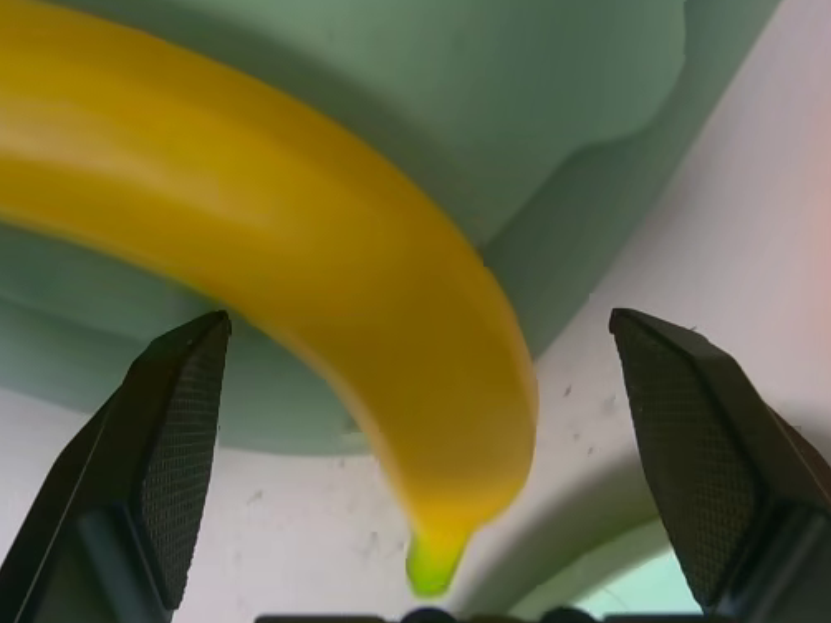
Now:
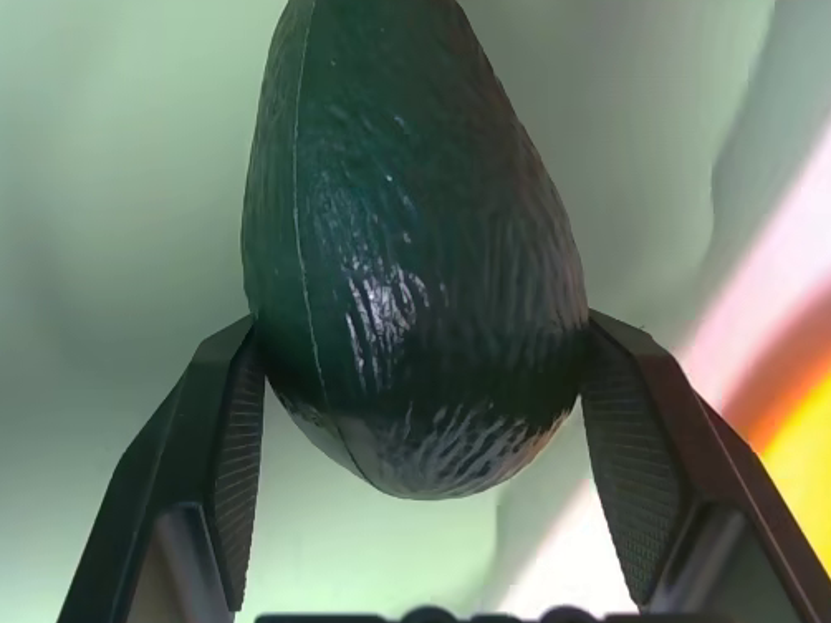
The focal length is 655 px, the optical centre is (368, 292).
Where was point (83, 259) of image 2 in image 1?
out of view
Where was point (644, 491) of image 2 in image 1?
on the gripper
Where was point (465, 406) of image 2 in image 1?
moved
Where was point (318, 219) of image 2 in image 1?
out of view
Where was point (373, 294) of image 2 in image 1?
out of view
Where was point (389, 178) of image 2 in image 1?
out of view
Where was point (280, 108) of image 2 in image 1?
out of view
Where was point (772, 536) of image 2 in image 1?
on the gripper
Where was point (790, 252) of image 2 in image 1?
out of view
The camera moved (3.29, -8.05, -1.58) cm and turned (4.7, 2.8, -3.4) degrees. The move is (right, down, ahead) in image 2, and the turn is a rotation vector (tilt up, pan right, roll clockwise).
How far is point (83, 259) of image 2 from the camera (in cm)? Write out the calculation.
In image 1: out of view, so can't triangulate
Depth by eye ≈ 13.6 cm
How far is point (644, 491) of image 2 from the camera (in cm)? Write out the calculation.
In image 1: it moves with the camera, so can't triangulate
Depth by eye ≈ 9.4 cm
